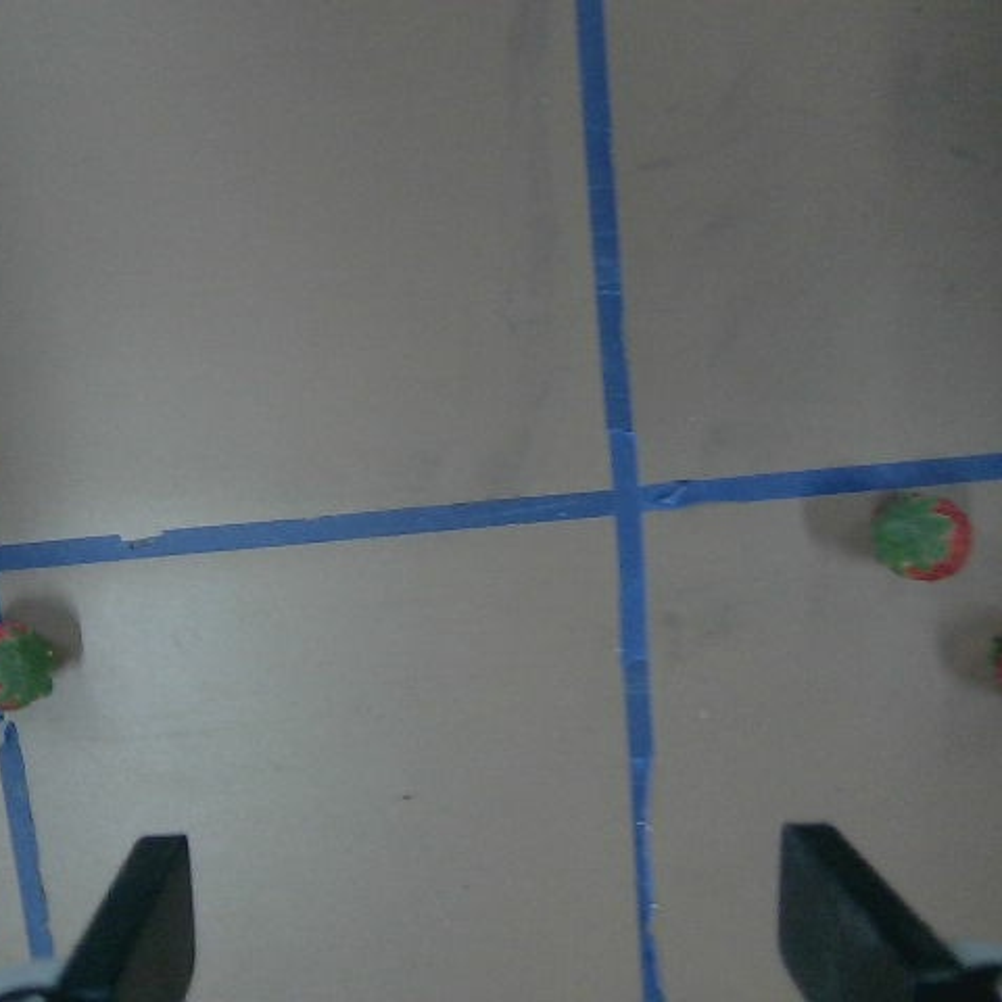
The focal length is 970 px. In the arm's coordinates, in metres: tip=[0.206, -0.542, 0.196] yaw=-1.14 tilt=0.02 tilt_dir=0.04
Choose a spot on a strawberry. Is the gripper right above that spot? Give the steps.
Strawberry: pixel (7, 662)
Spot straight below the gripper: (440, 610)
Offset right in the picture ≈ -0.152 m
Offset up in the picture ≈ -0.009 m
Picture right, in the arm's axes = (cos(yaw), sin(yaw)) = (cos(-1.14), sin(-1.14)) = (0.418, -0.909)
Picture up, in the arm's axes = (-sin(yaw), cos(yaw)) = (0.909, 0.418)
Move = offset right × picture right + offset up × picture up = -0.152 × (0.418, -0.909) + (-0.009) × (0.909, 0.418) = (-0.072, 0.134) m
New position = tip + move = (0.206, -0.542) + (-0.072, 0.134) = (0.134, -0.408) m
Length of the move = √((-0.072)² + 0.134²) = 0.152 m
Lined up (within 0.02 m)? 0.152 ≥ 0.02, so no
